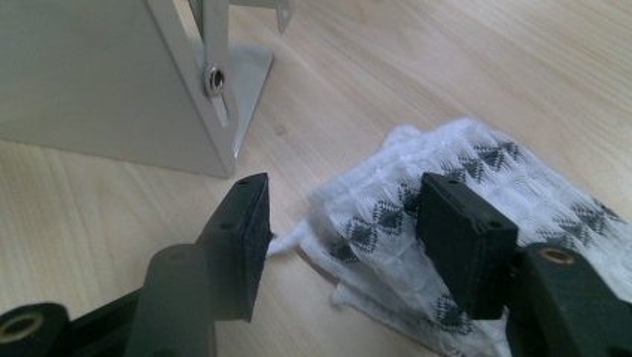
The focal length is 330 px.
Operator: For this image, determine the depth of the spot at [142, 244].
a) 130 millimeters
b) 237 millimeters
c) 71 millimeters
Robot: a) 130 millimeters
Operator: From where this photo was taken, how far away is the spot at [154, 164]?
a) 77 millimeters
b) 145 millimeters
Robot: b) 145 millimeters
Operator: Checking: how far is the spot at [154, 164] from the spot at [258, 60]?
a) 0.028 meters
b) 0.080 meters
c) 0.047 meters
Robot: b) 0.080 meters
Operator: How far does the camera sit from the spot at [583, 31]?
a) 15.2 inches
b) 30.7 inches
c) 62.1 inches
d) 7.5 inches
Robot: d) 7.5 inches
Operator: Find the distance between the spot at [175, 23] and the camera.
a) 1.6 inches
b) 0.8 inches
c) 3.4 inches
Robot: c) 3.4 inches
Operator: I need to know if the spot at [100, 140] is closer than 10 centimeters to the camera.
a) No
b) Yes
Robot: a) No
